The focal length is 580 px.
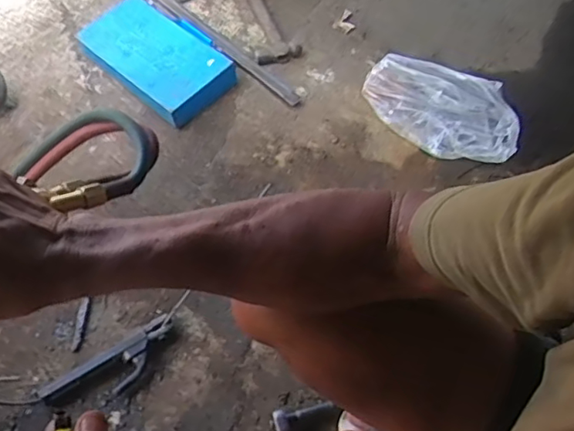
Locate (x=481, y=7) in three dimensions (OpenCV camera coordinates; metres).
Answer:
(0.354, -0.379, 1.056)

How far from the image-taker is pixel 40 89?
41.98 inches

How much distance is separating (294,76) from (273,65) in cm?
4.3

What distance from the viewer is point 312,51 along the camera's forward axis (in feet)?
3.371

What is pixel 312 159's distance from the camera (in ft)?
3.051

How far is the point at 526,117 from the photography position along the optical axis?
0.916 meters

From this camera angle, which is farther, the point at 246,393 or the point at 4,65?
the point at 4,65

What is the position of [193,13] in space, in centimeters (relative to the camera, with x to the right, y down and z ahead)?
(-18.2, -39.2, 112.5)

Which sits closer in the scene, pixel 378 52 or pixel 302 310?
pixel 302 310

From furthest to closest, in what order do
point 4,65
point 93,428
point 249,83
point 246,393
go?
point 4,65 → point 249,83 → point 246,393 → point 93,428

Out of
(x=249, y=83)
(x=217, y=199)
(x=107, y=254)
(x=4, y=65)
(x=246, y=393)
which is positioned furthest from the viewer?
(x=4, y=65)

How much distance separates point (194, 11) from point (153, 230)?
0.865m

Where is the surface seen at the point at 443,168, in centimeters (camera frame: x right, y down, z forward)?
(24.3, -7.2, 89.9)

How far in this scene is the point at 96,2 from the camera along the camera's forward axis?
3.994ft

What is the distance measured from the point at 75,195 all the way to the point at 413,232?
24.0 cm

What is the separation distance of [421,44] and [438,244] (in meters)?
0.765

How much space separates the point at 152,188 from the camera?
0.921m

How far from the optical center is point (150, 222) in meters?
0.387

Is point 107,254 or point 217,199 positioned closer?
point 107,254

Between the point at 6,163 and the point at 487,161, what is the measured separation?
791 mm

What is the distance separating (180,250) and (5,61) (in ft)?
3.093

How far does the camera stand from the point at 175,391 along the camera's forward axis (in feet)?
2.518

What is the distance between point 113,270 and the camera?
0.363 meters
